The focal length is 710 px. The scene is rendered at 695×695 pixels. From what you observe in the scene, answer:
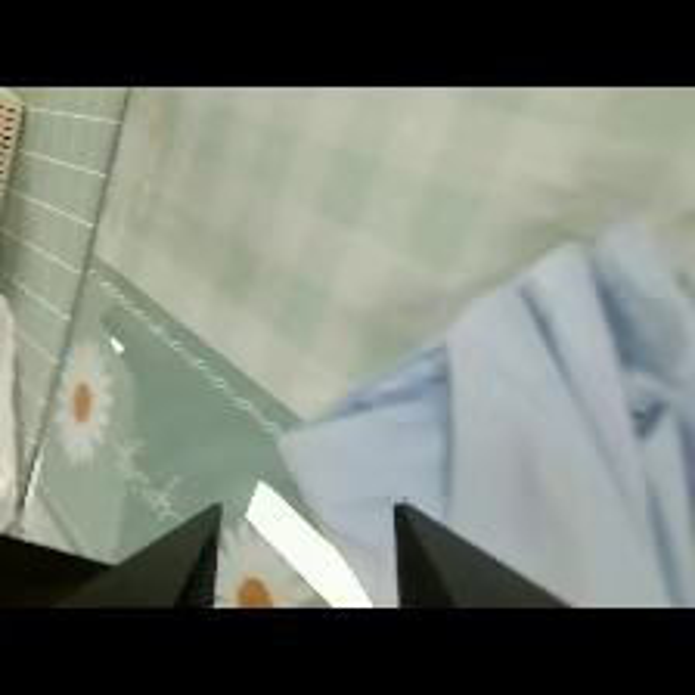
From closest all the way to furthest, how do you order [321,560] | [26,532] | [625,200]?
[625,200] < [321,560] < [26,532]

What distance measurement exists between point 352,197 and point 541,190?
129mm

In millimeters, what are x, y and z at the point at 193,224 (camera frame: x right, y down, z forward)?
(-85, -127, 560)

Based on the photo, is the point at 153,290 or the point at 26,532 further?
the point at 26,532

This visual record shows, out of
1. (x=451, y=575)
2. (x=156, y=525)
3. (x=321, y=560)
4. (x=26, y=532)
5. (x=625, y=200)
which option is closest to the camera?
(x=451, y=575)

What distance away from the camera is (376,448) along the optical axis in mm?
390

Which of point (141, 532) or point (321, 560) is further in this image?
point (141, 532)

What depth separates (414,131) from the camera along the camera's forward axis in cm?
37.9

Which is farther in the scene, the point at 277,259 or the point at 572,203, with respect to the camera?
the point at 277,259

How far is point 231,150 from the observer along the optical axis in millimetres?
520

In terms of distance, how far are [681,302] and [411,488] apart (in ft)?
0.522

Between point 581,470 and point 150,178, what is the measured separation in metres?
0.458

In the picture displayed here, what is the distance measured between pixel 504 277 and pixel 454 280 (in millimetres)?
29

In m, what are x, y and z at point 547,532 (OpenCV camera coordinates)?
(0.109, 0.065, 0.315)

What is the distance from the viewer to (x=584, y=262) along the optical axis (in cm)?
30.0

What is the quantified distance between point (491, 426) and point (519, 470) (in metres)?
0.024

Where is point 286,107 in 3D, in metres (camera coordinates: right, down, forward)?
(-0.010, -0.184, 0.468)

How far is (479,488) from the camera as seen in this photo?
1.117 ft

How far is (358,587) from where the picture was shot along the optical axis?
1.344 feet

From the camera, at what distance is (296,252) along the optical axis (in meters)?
0.458

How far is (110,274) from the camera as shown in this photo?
26.77 inches

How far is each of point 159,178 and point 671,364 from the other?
45.4 centimetres

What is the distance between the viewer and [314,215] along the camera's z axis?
44.4 centimetres
